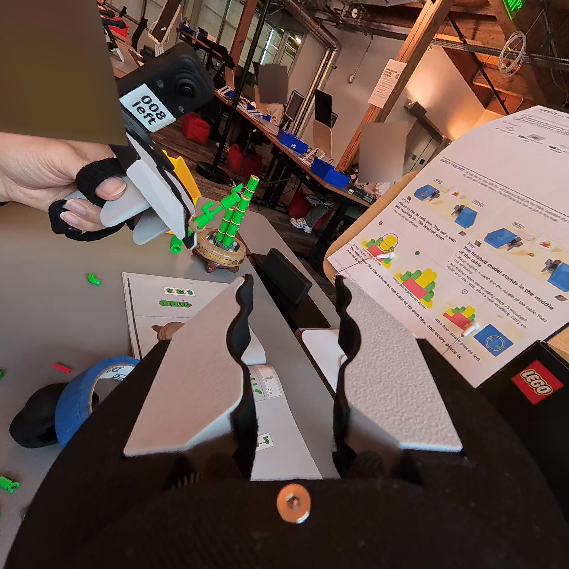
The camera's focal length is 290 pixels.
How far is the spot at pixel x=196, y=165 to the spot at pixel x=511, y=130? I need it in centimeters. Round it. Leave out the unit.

345

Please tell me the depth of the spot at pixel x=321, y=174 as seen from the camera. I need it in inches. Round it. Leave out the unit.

93

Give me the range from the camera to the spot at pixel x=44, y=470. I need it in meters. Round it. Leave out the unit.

0.23

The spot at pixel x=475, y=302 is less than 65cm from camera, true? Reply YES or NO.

YES

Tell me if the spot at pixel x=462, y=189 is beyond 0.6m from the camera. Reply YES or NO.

NO

